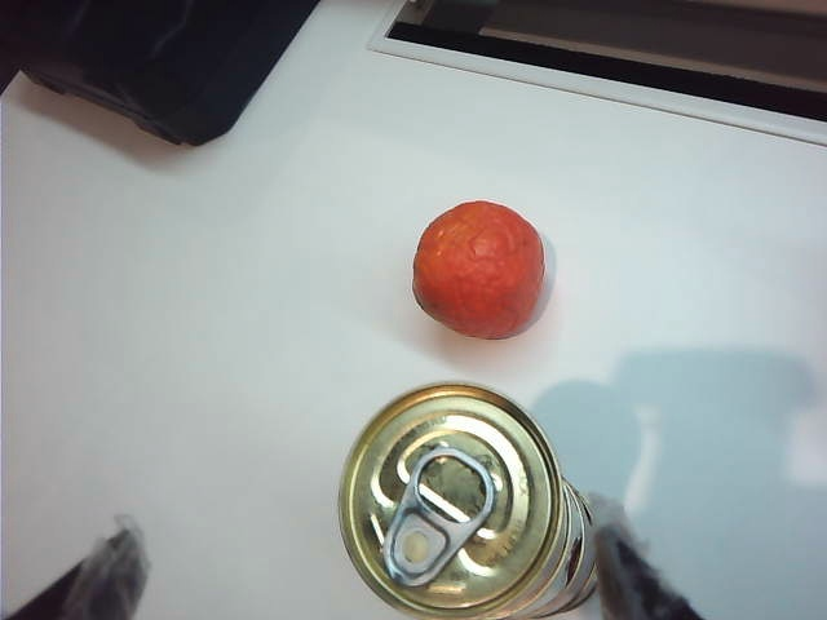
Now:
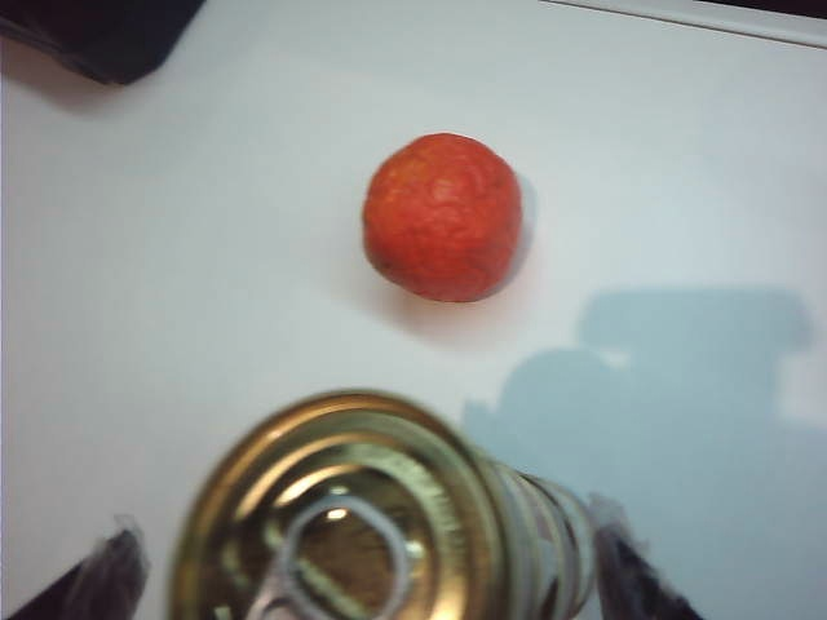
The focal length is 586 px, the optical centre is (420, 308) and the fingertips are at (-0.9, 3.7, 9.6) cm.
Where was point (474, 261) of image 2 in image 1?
[507, 304]
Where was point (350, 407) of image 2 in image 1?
[452, 393]
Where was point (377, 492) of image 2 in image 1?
[470, 446]
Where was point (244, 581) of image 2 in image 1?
[385, 500]
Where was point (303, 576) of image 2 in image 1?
[424, 496]
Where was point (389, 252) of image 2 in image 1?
[437, 295]
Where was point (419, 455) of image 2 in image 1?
[497, 424]
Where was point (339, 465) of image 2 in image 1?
[444, 430]
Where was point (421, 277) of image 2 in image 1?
[463, 316]
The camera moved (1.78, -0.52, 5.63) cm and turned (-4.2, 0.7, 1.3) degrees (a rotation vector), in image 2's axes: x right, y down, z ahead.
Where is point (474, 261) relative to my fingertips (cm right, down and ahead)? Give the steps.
Match in image 1: (507, 304)
Lens distortion: small
Corrected for the turn = (507, 304) rotated by (4.2, -0.7, -1.3) degrees = (499, 259)
Disparity in x = 499 - 474 = 25 px
Pixels from centre = 499 - 420 = 79 px
Depth = (focal length * move right - pixels from centre * move ahead) / disparity = (586 * 1.78 - 79 * 5.63) / 25 = (1043.08 - 444.77) / 25 = 598.31 / 25 = 23.9 cm
Right of the camera = (x - centre x) * depth / focal length = (474 - 420) * 23.9 / 586 = 2.2 cm
Down from the camera = (y - centre y) * depth / focal length = (261 - 308) * 23.9 / 586 = -1.9 cm
Offset = (right, down, depth) - fingertips = (2.2, -1.9, 23.9) - (-0.9, 3.7, 9.6) = (3.1, -5.6, 14.3) cm
Is that point where the fingertips would close? no
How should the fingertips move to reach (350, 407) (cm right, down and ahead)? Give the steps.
Match in image 1: (452, 393)
Lens distortion: small
Corrected for the turn = (452, 393) rotated by (4.2, -0.7, -1.3) degrees = (446, 349)
Disparity in x = 446 - 350 = 96 px
Pixels from centre = 446 - 420 = 26 px
Depth = (focal length * move right - pixels from centre * move ahead) / disparity = (586 * 1.78 - 26 * 5.63) / 96 = (1043.08 - 146.38) / 96 = 896.7 / 96 = 9.3 cm
Right of the camera = (x - centre x) * depth / focal length = (350 - 420) * 9.3 / 586 = -1.1 cm
Down from the camera = (y - centre y) * depth / focal length = (407 - 308) * 9.3 / 586 = 1.6 cm
Offset = (right, down, depth) - fingertips = (-1.1, 1.6, 9.3) - (-0.9, 3.7, 9.6) = (-0.2, -2.1, -0.3) cm
Is that point where the fingertips would close? no
